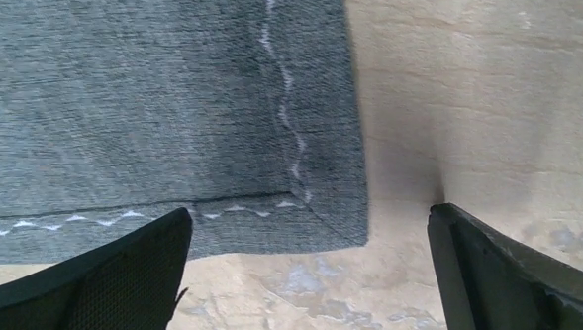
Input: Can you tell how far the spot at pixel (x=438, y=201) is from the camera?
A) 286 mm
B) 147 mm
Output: B
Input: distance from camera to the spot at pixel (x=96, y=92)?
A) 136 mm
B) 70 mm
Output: A
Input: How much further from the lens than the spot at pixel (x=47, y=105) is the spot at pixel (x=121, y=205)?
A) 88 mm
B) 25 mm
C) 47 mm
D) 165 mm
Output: B
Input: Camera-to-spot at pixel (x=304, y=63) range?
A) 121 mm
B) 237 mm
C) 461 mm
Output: A
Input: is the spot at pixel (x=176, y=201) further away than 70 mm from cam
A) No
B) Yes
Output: B
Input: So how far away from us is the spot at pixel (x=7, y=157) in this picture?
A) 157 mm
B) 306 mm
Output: A
